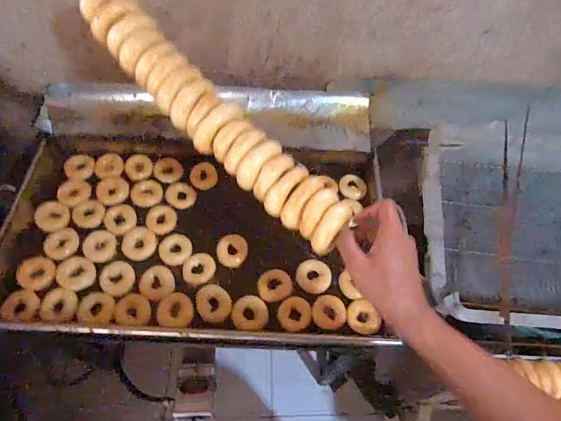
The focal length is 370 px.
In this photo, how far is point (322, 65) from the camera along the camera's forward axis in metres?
0.887

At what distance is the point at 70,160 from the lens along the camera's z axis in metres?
0.932

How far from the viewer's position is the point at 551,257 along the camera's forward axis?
2.994 feet

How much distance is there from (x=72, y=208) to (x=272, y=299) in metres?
0.537

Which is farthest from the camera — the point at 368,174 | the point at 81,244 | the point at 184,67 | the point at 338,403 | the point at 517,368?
the point at 338,403

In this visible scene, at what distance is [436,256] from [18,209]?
954 mm

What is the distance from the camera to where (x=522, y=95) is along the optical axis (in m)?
0.939

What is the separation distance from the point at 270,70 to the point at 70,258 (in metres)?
0.633

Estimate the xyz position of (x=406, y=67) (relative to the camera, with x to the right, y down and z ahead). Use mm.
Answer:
(309, -352, 902)

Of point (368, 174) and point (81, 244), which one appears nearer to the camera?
point (81, 244)

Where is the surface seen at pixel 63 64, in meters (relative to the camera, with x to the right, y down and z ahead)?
(-0.522, -0.349, 0.868)

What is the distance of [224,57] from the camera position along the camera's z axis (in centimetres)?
84.1

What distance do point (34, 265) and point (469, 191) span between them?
1.075 meters

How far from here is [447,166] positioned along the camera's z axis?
1015 millimetres

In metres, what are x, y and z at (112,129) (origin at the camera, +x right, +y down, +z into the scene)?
(-0.436, -0.210, 0.944)

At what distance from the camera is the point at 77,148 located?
93.7 centimetres

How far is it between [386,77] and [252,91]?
33.9 centimetres

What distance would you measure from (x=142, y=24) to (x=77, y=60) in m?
0.497

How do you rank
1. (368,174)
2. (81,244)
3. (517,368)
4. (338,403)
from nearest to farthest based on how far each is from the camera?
(517,368) < (81,244) < (368,174) < (338,403)

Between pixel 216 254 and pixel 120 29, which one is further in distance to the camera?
pixel 216 254

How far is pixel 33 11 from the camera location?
0.791m

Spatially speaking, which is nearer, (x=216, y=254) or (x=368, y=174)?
(x=216, y=254)

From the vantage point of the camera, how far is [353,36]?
2.701 ft
